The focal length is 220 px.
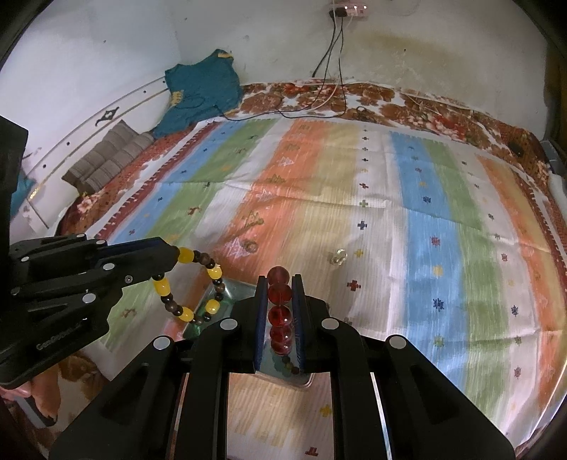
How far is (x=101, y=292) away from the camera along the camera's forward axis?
0.07 metres

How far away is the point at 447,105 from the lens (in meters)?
0.63

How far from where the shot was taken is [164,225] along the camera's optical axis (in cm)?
41.0

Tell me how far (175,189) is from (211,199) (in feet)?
0.43

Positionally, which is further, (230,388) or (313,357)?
(230,388)

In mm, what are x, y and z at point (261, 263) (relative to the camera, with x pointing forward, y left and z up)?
(333, 33, -49)

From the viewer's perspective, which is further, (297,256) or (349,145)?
(349,145)

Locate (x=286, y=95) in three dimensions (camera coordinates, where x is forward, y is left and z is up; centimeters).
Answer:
(83.6, -1.7, 60.6)

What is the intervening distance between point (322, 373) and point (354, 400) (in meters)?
0.21

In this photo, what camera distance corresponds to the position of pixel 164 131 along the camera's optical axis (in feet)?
2.52

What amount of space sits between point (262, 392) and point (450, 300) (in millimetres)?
293

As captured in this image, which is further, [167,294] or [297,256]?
[297,256]

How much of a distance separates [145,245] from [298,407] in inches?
8.84

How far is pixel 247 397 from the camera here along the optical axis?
0.20 meters

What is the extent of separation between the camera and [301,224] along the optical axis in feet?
1.23

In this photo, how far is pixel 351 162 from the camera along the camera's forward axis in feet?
1.58

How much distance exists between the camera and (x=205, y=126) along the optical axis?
743mm
